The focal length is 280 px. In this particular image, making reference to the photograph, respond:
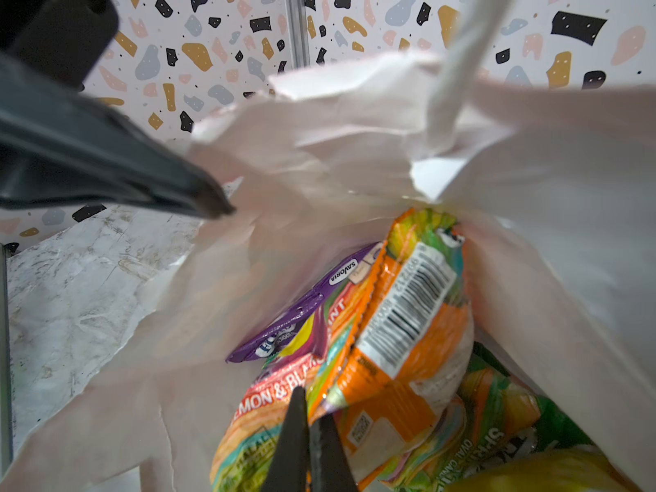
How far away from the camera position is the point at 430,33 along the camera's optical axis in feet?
1.541

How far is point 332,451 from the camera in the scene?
6.6 centimetres

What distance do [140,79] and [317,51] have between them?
39.2cm

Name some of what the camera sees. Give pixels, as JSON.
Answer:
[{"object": "orange packet", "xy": [402, 341]}, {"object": "purple packet", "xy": [296, 311]}, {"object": "paper bag", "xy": [581, 192]}]

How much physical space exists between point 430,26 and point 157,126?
544 mm

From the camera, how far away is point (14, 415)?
0.927 feet

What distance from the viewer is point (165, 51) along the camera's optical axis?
50.5cm

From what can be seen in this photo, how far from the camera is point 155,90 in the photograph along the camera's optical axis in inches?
20.63

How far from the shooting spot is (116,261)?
41.7 cm

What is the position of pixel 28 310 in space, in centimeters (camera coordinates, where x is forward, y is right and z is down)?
(36.7, -43.4, 8.8)

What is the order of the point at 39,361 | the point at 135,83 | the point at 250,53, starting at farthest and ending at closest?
the point at 250,53, the point at 135,83, the point at 39,361

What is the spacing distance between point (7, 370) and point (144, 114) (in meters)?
0.449

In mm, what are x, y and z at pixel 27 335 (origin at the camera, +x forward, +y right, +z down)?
(343, -406, 113)

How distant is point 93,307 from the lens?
1.197ft

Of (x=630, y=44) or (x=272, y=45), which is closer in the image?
(x=630, y=44)

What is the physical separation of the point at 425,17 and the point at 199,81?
1.472ft

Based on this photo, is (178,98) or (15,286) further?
(178,98)

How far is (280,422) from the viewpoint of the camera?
0.074 m
